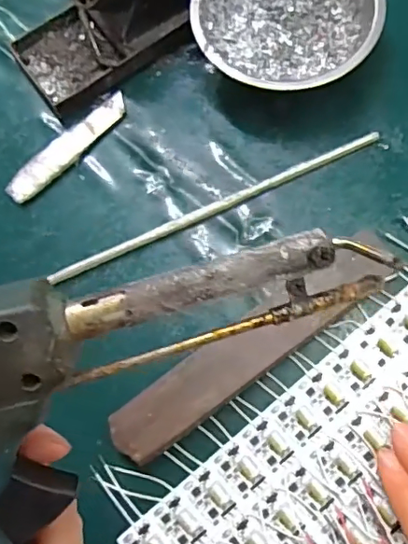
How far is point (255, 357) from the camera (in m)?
0.320
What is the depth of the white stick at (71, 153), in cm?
37.6
